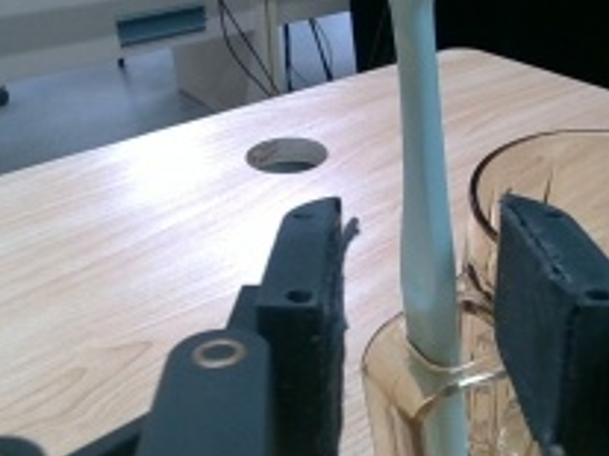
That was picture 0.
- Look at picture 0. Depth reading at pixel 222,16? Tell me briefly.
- 1538 mm.
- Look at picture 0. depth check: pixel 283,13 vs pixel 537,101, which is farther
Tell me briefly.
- Pixel 283,13, it's more distant.
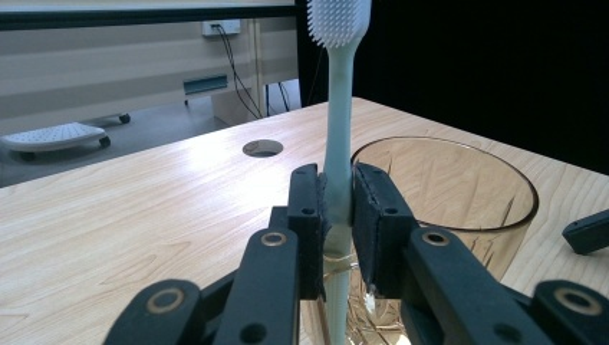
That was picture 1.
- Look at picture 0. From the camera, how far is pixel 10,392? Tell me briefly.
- It's roughly 239 mm from the lens.
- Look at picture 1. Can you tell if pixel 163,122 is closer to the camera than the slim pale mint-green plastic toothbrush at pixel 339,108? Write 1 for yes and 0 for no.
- 0
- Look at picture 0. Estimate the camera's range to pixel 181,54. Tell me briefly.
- I'd say 2011 mm.
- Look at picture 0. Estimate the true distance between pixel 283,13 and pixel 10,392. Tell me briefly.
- Looks like 1521 mm.
